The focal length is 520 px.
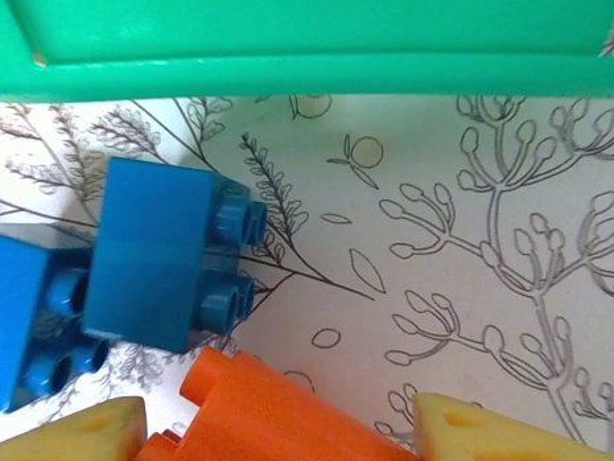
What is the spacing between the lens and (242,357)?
91 millimetres

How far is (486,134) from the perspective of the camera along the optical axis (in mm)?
111

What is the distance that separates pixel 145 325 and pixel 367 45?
58mm

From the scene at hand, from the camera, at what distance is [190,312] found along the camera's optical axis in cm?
8.5

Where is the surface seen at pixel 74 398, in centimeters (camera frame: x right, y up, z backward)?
(-5.6, -4.0, -12.0)

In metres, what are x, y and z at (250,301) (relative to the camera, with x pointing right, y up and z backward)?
(-0.012, -0.015, -0.111)

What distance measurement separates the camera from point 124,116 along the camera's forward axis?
11.9 cm

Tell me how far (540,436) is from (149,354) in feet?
0.268

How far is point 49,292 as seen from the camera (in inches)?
3.53

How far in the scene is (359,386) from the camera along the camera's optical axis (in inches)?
4.47

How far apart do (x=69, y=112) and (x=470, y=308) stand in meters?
0.102

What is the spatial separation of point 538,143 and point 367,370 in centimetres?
6.0

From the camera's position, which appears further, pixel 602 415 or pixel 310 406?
pixel 602 415

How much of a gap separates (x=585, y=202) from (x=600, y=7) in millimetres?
47

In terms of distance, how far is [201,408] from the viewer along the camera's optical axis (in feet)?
0.263

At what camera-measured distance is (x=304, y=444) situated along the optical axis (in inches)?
3.17

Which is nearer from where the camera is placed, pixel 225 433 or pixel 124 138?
pixel 225 433

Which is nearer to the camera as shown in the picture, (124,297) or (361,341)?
(124,297)

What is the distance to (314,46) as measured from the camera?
0.261 feet

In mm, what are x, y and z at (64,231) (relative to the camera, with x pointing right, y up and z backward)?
(-57, 0, -117)

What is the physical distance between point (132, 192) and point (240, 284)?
0.029 metres
